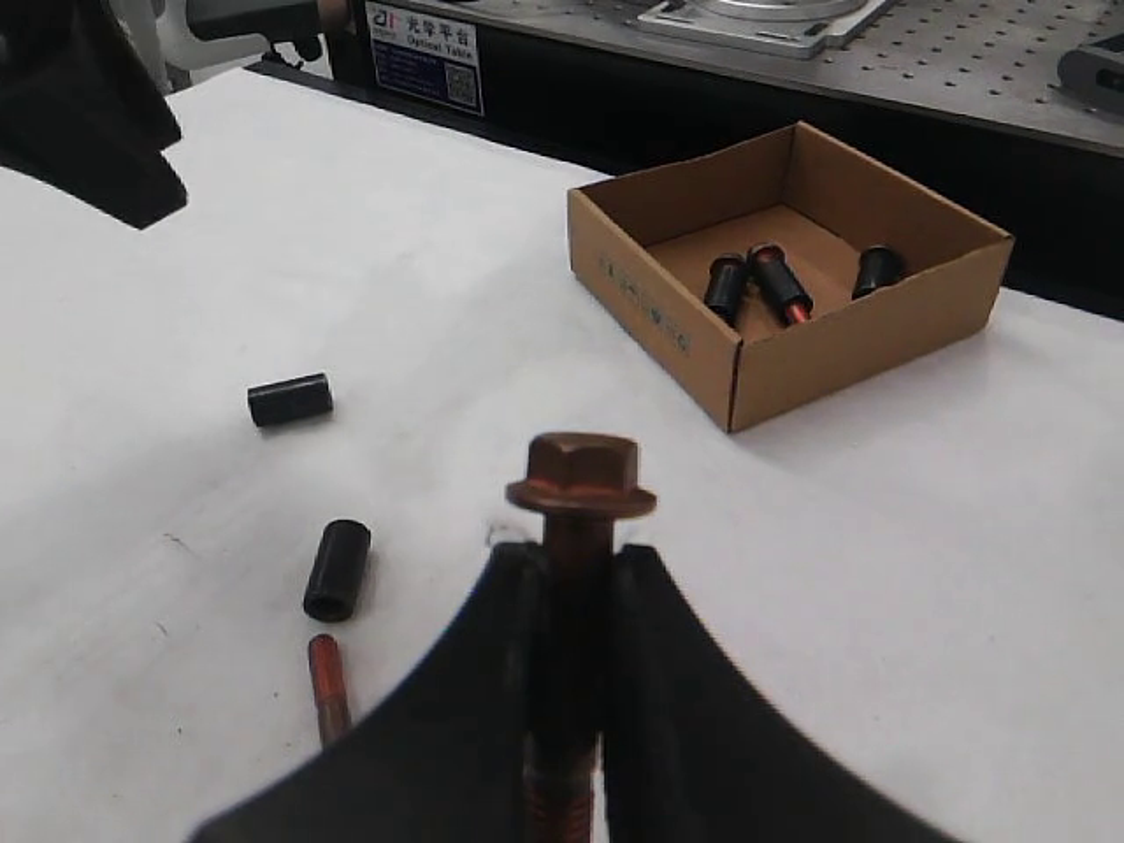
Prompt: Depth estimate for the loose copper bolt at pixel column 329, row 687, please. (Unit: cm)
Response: 27.5 centimetres

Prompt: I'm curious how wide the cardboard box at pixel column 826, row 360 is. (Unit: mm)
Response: 168 millimetres

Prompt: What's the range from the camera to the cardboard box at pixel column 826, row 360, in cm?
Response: 36.2 centimetres

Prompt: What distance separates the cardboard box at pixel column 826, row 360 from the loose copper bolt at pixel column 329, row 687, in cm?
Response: 23.0 centimetres

